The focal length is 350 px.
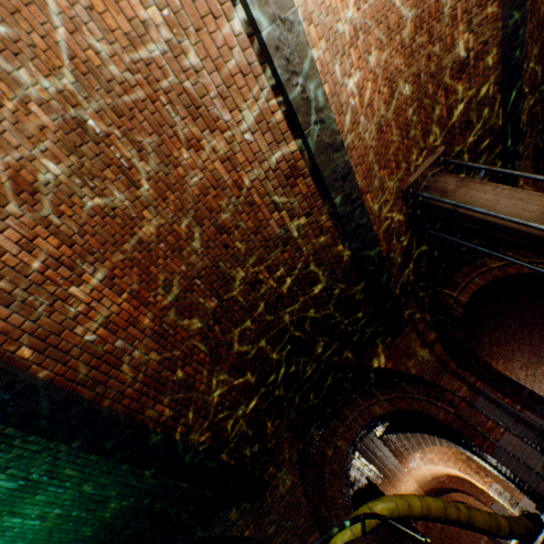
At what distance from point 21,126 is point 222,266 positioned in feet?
9.39

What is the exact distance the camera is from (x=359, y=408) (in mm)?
9130

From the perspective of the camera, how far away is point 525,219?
583 cm

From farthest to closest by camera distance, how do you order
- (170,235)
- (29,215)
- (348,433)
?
(348,433), (170,235), (29,215)

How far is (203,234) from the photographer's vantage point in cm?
512

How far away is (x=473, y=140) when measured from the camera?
309 inches

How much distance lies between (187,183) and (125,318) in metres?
1.97

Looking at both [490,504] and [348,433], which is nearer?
[348,433]

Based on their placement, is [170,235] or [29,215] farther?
[170,235]

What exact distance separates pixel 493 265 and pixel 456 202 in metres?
4.60

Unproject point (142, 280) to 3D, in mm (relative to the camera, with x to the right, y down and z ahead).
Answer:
(-1716, 121, 4862)

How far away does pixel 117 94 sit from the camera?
388 cm

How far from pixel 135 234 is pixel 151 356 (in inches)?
72.6

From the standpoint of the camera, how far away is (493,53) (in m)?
6.80

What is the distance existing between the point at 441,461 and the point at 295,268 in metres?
14.6

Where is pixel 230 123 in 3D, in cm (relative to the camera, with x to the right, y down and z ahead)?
(-52, -188, 452)

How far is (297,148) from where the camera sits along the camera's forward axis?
5.06 meters

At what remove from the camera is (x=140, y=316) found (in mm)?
4987

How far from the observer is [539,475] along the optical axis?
6.79 m

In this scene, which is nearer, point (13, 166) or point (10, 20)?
point (10, 20)

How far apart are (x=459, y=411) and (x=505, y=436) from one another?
1007 millimetres

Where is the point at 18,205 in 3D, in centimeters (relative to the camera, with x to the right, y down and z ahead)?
(-256, -67, 377)

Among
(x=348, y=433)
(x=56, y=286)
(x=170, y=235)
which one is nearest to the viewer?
(x=56, y=286)
